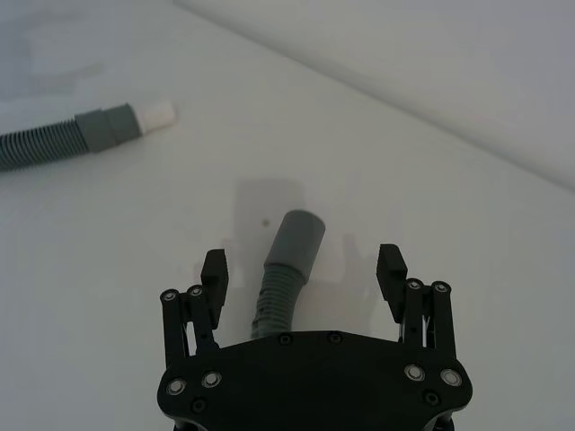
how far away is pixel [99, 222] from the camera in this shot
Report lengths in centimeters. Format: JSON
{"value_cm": 22.7}
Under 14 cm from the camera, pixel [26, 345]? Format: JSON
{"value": false}
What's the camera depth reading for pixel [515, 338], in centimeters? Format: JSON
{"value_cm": 21.3}
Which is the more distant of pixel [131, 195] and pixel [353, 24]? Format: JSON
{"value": "pixel [353, 24]"}
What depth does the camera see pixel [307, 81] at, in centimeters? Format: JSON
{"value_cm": 32.4}
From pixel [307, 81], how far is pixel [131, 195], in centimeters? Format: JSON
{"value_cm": 18.6}
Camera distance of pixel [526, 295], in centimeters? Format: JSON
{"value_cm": 22.6}
